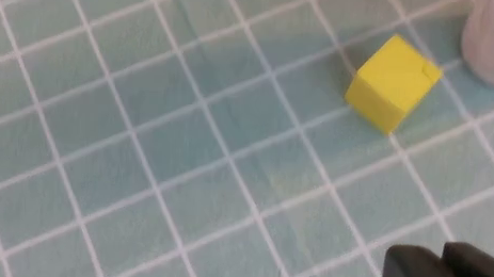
(1) Quick one: is the yellow block near (393, 81) under 8 cm wide?
Solution: yes
